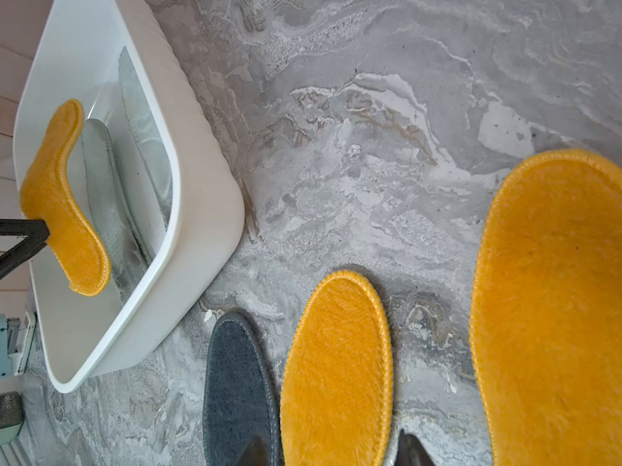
Q1. If you covered the half of the photo that doesn't show the part of the white storage box @ [207, 193], which half would stay visible, left or right?
A1. left

Q2. Hit the orange insole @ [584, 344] from its right side, as seen in the image: would it move toward the picture's middle?
A2. yes

